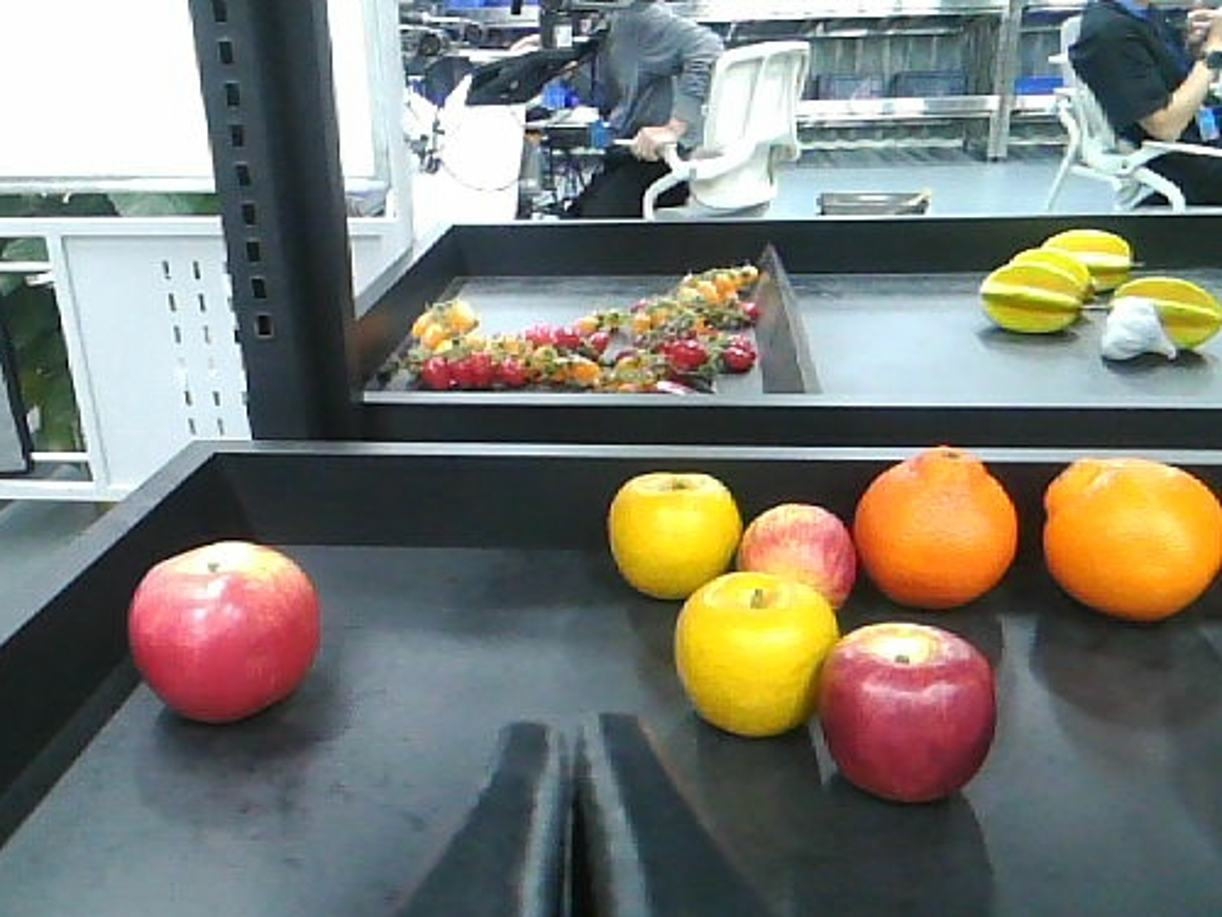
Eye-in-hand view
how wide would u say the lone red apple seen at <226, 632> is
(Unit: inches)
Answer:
4
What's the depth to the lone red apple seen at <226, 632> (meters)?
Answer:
0.61
